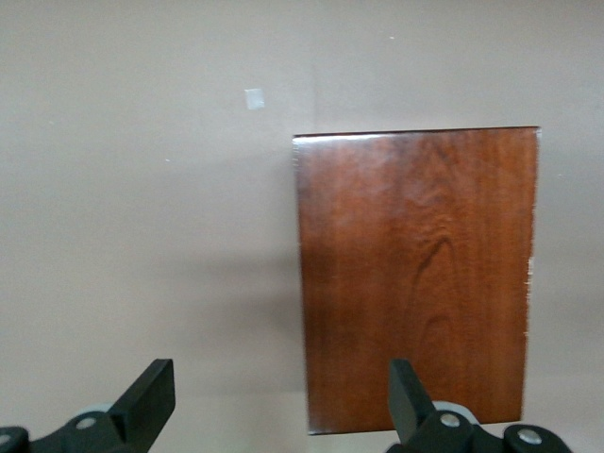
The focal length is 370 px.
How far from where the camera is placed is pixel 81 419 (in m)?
0.107

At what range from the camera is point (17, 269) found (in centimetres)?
59.2

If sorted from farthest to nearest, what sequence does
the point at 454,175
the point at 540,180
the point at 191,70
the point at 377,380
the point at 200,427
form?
the point at 200,427 > the point at 540,180 > the point at 191,70 > the point at 377,380 > the point at 454,175

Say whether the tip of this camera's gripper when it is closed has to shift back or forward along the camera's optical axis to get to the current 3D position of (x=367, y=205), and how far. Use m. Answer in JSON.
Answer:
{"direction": "forward", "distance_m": 0.218}

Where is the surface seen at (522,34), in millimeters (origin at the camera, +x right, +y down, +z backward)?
(336, -303, -560)

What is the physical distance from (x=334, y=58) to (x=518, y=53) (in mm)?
288

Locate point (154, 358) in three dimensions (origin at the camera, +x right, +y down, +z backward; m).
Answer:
(-0.258, 0.219, -0.623)

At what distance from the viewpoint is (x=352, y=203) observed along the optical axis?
0.381 metres

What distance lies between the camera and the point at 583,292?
63.1cm

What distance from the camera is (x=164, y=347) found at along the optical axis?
0.621 m

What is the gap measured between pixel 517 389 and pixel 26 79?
0.797 metres

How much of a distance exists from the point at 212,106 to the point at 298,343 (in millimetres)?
412

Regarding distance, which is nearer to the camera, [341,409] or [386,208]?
[386,208]

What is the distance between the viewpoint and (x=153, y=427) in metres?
0.132

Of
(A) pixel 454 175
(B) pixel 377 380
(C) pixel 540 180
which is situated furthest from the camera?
(C) pixel 540 180

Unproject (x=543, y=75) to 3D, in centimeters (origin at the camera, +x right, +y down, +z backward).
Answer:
(37.5, -24.4, -57.1)

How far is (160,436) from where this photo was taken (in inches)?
25.38

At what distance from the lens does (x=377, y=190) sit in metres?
0.380

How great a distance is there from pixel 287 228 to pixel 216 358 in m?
0.256

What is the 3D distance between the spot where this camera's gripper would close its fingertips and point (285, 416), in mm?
556

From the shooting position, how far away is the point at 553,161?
1.944 ft

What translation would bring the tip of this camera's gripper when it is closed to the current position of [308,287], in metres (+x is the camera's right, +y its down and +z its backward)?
(0.014, -0.001, -0.230)

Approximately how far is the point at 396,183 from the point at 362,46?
0.956ft

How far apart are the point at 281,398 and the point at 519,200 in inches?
19.57

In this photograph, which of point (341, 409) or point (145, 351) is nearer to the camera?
point (341, 409)

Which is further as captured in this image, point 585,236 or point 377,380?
point 585,236

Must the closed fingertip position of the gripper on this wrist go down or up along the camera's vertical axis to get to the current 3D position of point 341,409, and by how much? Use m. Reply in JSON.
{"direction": "down", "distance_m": 0.143}
